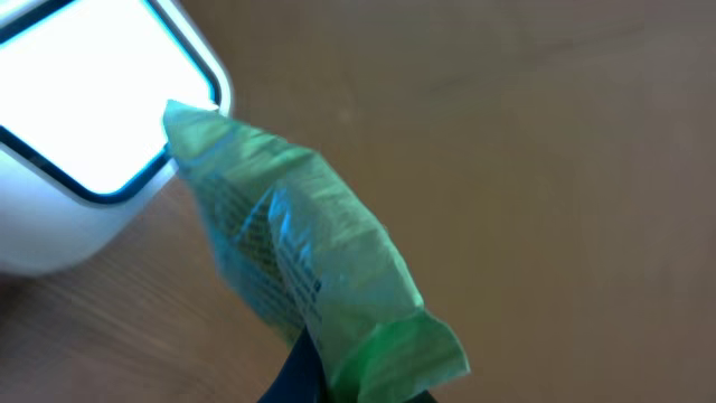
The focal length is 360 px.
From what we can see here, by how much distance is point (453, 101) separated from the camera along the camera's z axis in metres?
0.24

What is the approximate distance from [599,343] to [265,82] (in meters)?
0.42

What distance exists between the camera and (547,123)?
0.750 feet

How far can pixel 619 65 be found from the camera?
0.19 metres

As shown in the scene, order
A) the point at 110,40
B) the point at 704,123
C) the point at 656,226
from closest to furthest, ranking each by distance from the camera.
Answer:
the point at 110,40 < the point at 704,123 < the point at 656,226

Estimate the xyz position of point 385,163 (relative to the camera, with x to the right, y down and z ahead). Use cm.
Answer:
(2.4, -2.8, 29.1)

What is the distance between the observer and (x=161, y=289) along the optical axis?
235mm

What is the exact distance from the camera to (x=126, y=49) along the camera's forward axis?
154 mm

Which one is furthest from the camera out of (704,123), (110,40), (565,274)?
(565,274)

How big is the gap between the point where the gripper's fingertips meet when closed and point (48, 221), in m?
0.14

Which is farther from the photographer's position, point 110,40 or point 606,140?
point 606,140

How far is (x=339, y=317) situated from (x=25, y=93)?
14.6cm

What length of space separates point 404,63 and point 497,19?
0.06 metres

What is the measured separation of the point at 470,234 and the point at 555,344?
0.672 feet

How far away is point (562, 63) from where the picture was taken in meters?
0.20

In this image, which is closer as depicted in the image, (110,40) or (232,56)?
(110,40)

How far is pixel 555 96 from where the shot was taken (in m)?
0.21

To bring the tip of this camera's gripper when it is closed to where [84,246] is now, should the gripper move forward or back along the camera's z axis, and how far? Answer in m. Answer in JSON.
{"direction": "forward", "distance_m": 0.065}

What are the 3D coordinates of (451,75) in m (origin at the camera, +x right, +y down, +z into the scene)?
(0.060, -0.077, 0.225)

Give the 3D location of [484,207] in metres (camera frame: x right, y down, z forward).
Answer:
(0.106, 0.006, 0.294)

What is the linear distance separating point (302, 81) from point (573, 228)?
0.773ft

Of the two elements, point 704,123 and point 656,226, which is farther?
point 656,226

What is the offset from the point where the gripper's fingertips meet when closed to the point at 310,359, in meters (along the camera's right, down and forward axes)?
(-0.008, -0.005, -0.027)

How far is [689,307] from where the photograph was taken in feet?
1.00

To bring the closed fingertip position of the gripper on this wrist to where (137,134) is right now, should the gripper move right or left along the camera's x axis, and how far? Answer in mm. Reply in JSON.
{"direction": "left", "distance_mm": 97}

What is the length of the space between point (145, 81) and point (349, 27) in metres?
0.12

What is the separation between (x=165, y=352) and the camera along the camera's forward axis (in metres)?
0.23
